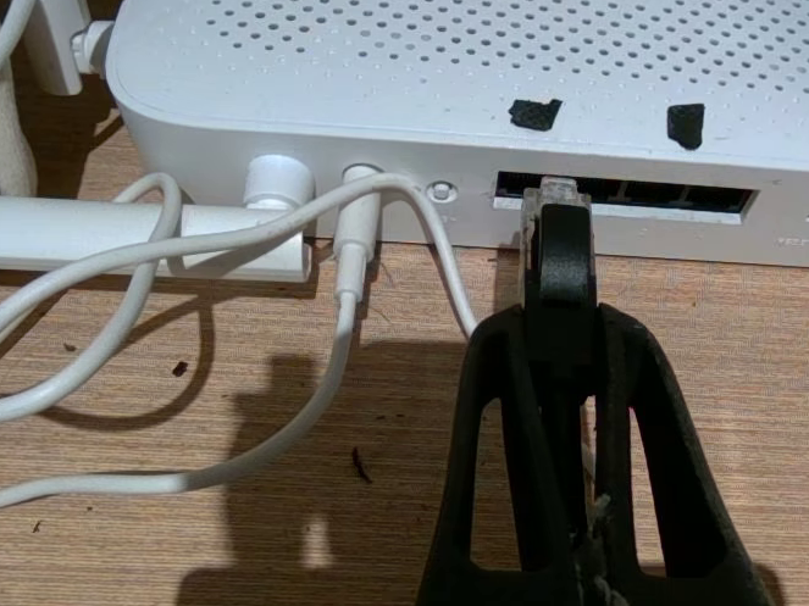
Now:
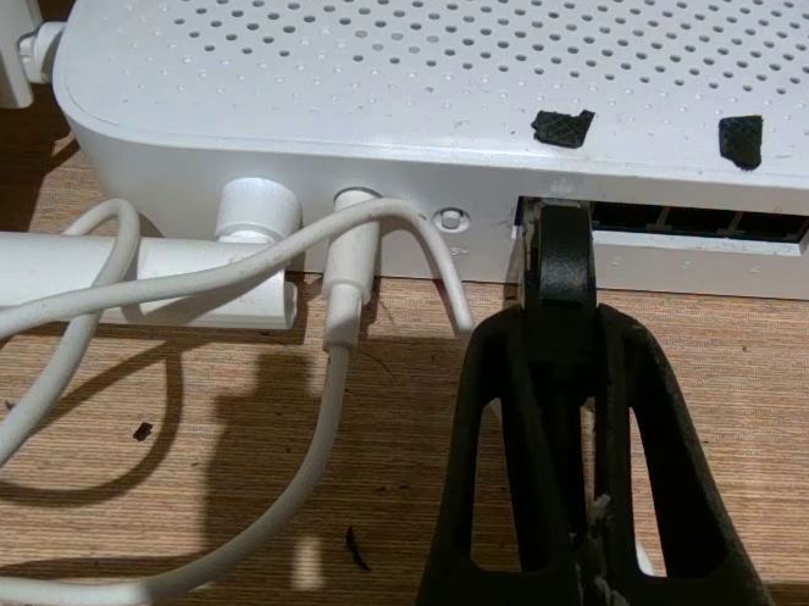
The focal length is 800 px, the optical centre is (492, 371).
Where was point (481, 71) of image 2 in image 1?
[467, 65]
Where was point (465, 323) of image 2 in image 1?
[455, 284]
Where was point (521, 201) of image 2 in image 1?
[501, 176]
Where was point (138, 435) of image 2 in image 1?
[176, 372]
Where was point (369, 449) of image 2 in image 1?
[371, 385]
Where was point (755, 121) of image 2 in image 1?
[698, 108]
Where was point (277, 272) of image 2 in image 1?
[296, 234]
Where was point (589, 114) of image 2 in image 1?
[558, 102]
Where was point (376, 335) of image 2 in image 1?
[377, 291]
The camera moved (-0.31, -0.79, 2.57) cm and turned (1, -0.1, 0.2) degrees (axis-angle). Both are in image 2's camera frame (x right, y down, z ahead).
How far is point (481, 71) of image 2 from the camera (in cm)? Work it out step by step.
Match in image 1: (467, 65)
Lens distortion: small
Without the rotation = (467, 65) rotated by (-1, 0.1, -0.2) degrees = (468, 81)
Disparity in x = 468 - 481 = -13 px
Pixels from centre = 468 - 492 = -24 px
Depth = (focal length * move right - pixels from centre * move ahead) / disparity = (800 * (-0.31) - (-24) * 2.57) / (-13) = (-248 - (-61.68)) / (-13) = -186.32 / (-13) = 14.3 cm
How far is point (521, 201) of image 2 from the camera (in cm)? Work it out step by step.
Match in image 1: (501, 176)
Lens distortion: small
Without the rotation = (501, 176) rotated by (-1, 0.1, -0.2) degrees = (502, 191)
Disparity in x = 502 - 521 = -19 px
Pixels from centre = 502 - 492 = 10 px
Depth = (focal length * move right - pixels from centre * move ahead) / disparity = (800 * (-0.31) - 10 * 2.57) / (-19) = (-248 - 25.7) / (-19) = -273.7 / (-19) = 14.4 cm
